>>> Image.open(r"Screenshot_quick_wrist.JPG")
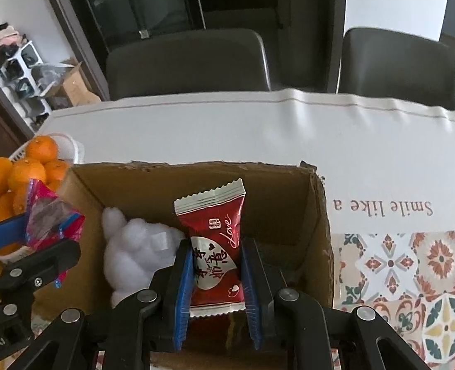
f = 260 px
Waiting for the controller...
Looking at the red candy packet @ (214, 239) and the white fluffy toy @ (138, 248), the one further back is the white fluffy toy.
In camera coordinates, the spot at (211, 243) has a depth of 0.109 m.
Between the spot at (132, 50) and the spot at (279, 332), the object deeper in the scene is the spot at (132, 50).
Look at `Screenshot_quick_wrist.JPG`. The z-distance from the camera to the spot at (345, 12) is 0.919 m.
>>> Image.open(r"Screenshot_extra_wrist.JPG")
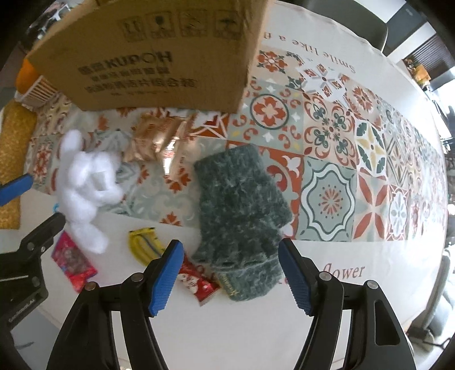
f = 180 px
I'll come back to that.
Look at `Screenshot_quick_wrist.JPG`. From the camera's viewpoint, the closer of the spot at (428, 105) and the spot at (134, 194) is the spot at (134, 194).
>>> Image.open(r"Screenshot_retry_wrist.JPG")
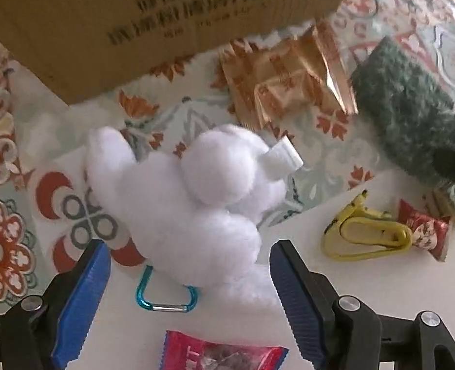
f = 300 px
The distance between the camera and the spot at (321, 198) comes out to 0.197 m.
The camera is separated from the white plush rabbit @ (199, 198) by 0.141 m.
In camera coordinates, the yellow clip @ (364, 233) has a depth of 0.180 m.
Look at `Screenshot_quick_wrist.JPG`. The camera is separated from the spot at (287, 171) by 0.190 m.
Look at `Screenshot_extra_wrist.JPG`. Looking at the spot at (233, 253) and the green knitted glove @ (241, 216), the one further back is the green knitted glove @ (241, 216).
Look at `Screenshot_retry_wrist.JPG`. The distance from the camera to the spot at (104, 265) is 0.103 m.
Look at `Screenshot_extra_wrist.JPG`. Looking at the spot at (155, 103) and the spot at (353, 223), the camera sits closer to the spot at (155, 103).
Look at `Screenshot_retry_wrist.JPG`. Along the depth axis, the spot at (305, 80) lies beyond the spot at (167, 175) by 0.028 m.
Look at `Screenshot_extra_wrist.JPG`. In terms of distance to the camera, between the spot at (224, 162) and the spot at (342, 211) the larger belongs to the spot at (342, 211).
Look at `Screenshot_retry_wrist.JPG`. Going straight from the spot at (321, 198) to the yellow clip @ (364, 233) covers 0.038 m.
